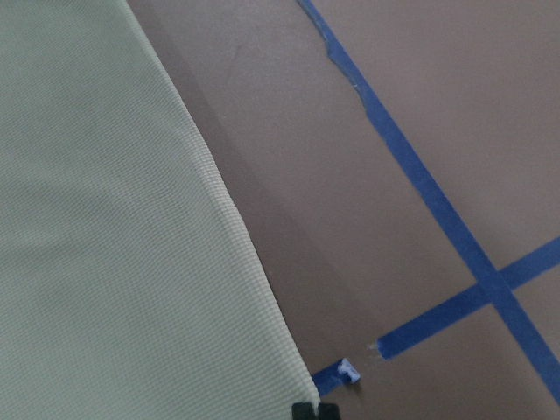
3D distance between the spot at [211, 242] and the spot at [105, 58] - 13.4 centimetres
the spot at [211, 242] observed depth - 19.8 centimetres
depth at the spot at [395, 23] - 21.6 centimetres
